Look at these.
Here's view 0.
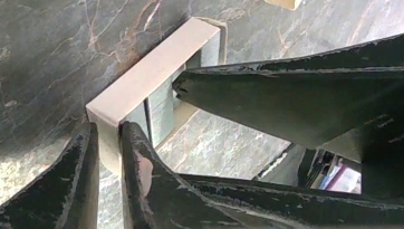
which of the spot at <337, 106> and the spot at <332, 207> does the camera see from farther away The spot at <337, 106>
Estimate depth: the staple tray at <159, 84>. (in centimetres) Around 15.4 cm
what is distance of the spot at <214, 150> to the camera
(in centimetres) Around 25.7 cm
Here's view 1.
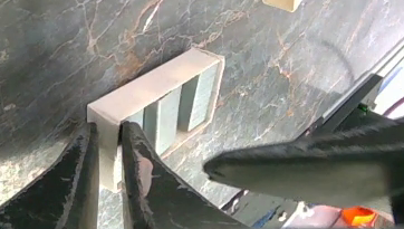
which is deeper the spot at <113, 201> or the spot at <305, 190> The spot at <113, 201>
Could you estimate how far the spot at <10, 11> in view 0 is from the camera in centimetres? Around 10.5 cm
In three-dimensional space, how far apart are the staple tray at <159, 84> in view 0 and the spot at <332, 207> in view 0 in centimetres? Around 6.1 cm
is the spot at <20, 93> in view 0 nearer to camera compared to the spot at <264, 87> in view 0 Yes
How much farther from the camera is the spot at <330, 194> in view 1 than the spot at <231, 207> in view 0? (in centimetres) 2.3 cm
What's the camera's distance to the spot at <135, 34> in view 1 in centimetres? Around 15.1 cm
